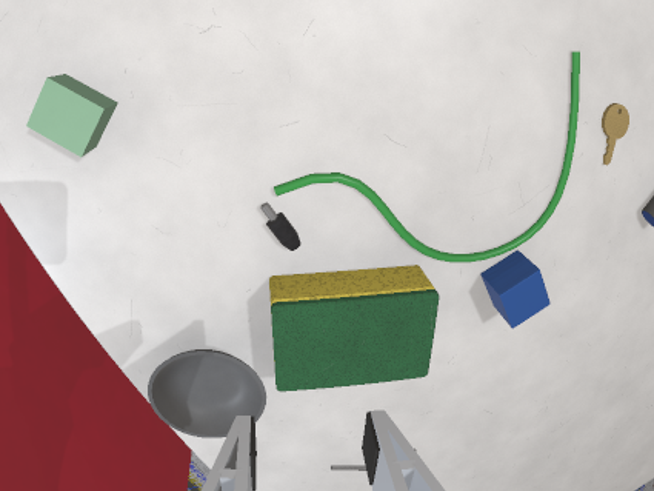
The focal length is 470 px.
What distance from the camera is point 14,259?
2.315 feet

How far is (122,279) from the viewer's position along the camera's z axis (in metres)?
0.282

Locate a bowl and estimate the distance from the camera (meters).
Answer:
(205,393), 0.323 meters

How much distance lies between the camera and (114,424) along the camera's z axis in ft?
2.585

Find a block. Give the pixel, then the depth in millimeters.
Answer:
(71, 114), 212 millimeters

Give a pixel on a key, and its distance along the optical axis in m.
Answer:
(614,126), 0.285 m

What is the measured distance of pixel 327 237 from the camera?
0.953ft

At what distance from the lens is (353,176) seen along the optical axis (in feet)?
0.908

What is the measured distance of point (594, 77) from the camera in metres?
0.272

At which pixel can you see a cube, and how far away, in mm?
(516, 288), 289 mm

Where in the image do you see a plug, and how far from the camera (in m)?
(282, 228), 0.271 m

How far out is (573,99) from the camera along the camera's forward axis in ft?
0.892

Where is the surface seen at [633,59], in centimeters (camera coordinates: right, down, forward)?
(22.3, -12.8, 27.1)

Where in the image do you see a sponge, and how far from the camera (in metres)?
(351, 327), 0.273 metres

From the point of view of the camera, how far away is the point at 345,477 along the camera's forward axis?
389 millimetres

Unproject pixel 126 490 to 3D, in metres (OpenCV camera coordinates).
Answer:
(-0.349, 0.450, 0.720)
